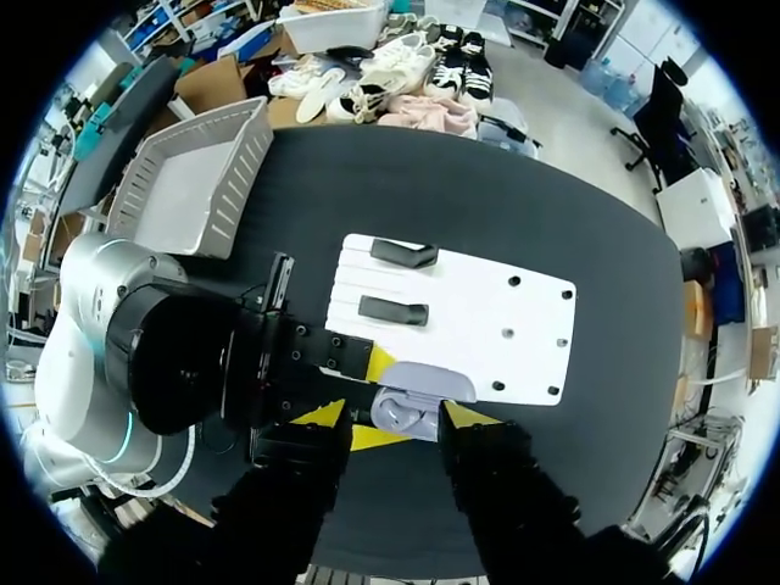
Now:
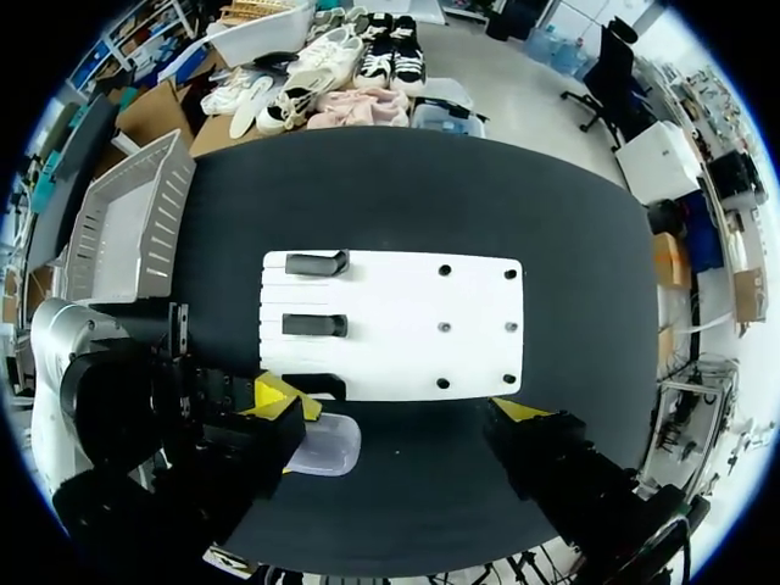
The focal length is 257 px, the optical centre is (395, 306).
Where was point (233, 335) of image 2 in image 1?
[297, 309]
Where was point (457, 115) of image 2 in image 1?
[514, 137]
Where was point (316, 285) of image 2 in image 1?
[393, 274]
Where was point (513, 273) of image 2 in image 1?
[569, 294]
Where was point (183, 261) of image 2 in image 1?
[248, 228]
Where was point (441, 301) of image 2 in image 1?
[508, 308]
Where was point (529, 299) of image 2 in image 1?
[579, 321]
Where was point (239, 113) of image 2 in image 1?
[308, 99]
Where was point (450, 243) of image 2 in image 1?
[515, 256]
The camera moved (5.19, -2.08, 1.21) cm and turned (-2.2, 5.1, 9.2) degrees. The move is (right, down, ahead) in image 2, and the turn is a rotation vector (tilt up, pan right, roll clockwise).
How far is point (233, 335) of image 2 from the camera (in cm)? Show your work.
Same point in image 1: (297, 309)
Lens distortion: too large to triangulate
Estimated depth ≈ 26.0 cm
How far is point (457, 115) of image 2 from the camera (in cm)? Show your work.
Same point in image 1: (514, 137)
Lens distortion: too large to triangulate
Estimated depth ≈ 87.2 cm
